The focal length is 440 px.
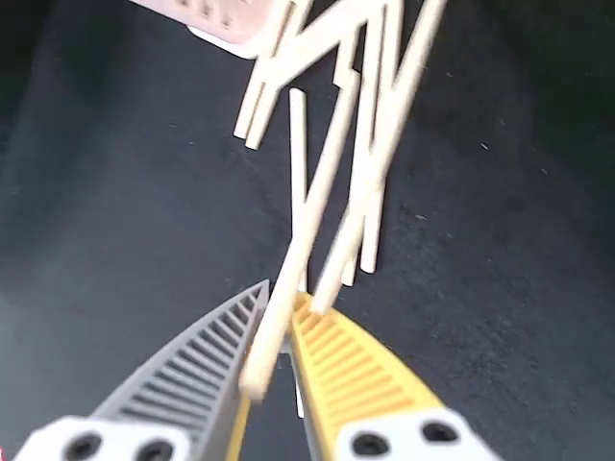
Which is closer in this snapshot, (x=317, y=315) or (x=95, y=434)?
(x=95, y=434)

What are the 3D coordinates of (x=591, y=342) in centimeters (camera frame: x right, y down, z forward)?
(12.6, 5.0, 18.7)

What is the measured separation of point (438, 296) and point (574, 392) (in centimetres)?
6.9

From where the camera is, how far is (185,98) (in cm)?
31.2

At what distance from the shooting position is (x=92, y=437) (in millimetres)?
71

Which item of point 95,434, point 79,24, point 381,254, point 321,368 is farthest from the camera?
point 79,24

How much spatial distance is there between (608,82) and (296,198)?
0.527ft

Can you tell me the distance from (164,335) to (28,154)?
0.804 feet

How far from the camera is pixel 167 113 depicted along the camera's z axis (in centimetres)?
32.3

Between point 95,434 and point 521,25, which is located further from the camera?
point 521,25

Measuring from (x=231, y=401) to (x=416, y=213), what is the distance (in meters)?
0.162

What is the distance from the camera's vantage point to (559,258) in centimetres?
19.3

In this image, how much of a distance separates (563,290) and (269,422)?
188mm

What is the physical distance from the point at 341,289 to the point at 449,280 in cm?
6.1

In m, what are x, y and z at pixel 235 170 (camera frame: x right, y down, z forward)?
(-0.040, -0.036, 0.290)

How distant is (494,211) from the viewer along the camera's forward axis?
20.7cm

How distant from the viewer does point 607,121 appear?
7.16 inches

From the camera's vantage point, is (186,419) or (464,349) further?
(464,349)

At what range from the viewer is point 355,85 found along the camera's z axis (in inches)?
9.48

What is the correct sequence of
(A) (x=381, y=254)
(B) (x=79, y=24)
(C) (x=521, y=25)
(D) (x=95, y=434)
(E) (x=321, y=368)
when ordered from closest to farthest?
(D) (x=95, y=434)
(E) (x=321, y=368)
(C) (x=521, y=25)
(A) (x=381, y=254)
(B) (x=79, y=24)

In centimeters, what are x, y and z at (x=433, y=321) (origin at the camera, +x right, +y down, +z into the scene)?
(7.0, 4.9, 22.3)

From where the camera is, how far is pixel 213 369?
9.2 cm

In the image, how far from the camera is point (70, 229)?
397mm
